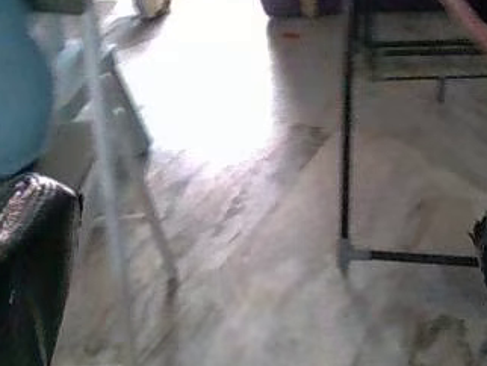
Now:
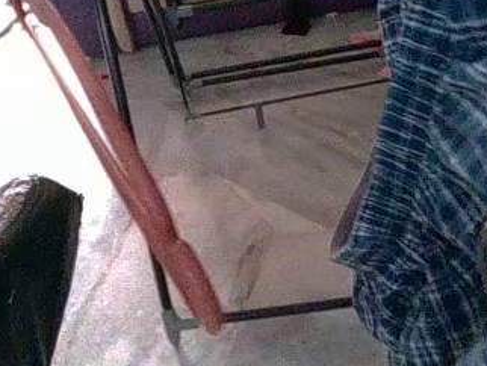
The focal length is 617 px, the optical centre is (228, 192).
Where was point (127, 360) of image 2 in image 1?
[297, 277]
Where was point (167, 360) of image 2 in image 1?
[334, 284]
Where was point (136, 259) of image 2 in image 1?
[309, 196]
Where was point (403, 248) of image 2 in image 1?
out of view
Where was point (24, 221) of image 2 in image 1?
on the gripper
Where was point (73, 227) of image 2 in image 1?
on the gripper
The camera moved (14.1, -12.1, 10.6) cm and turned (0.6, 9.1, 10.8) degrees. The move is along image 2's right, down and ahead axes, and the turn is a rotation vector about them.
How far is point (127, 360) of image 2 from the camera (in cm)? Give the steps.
Same point in image 1: (297, 277)
Lens distortion: small
With the camera's turn undone = (297, 277) rotated by (-0.6, -9.1, -10.8) degrees = (215, 278)
Shift in x = 215 - 127 = 88 px
Pixels from centre = 215 - 228 = -13 px
Depth = (focal length * move right - pixels from centre * move ahead) / shift = (617 * 14.1 - (-13) * 10.6) / 88 = (8699.7 - (-137.8)) / 88 = 8837.5 / 88 = 100.4 cm
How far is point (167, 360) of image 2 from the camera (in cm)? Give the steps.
Same point in image 1: (334, 284)
Lens distortion: small
With the camera's turn undone = (334, 284) rotated by (-0.6, -9.1, -10.8) degrees = (251, 277)
Shift in x = 251 - 167 = 84 px
Pixels from centre = 251 - 228 = 23 px
Depth = (focal length * move right - pixels from centre * move ahead) / shift = (617 * 14.1 - 23 * 10.6) / 84 = (8699.7 - 243.8) / 84 = 8455.9 / 84 = 100.7 cm
